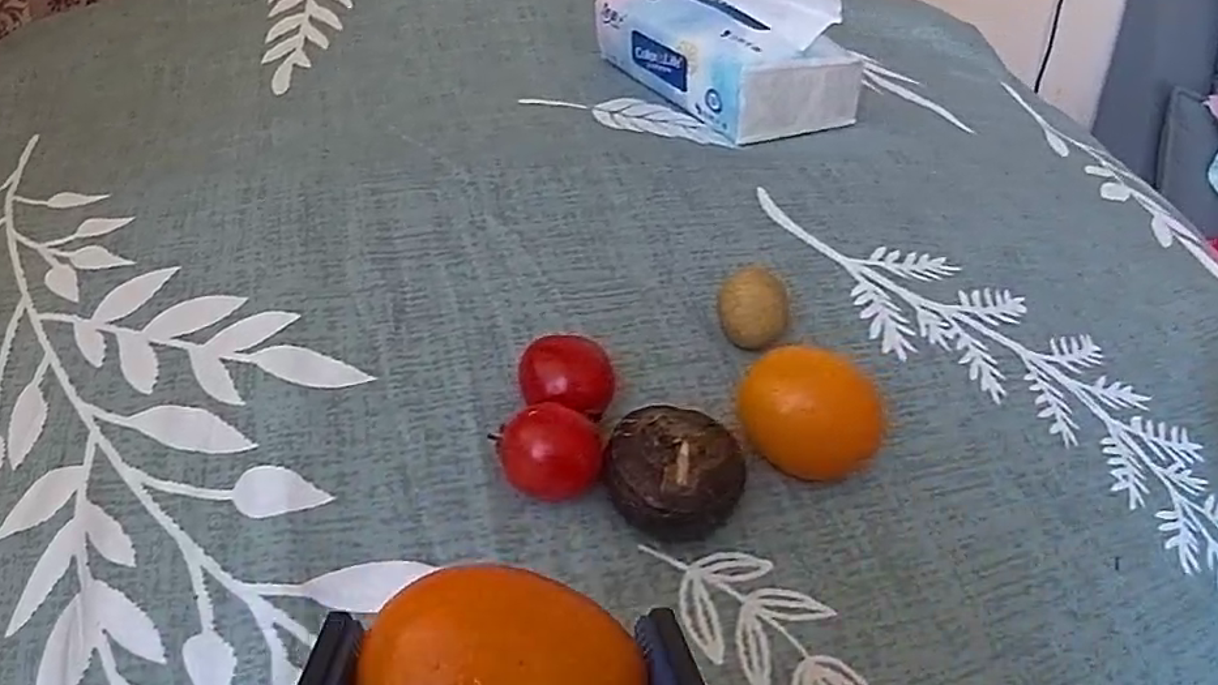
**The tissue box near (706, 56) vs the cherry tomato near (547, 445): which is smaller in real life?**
cherry tomato

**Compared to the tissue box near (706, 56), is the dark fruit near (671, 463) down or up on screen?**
down

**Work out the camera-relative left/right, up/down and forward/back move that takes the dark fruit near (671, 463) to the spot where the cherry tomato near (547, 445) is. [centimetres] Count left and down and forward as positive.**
[+3.2, -0.5, +0.5]

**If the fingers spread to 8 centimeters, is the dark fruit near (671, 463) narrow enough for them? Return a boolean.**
true

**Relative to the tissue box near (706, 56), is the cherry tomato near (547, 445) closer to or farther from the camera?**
closer

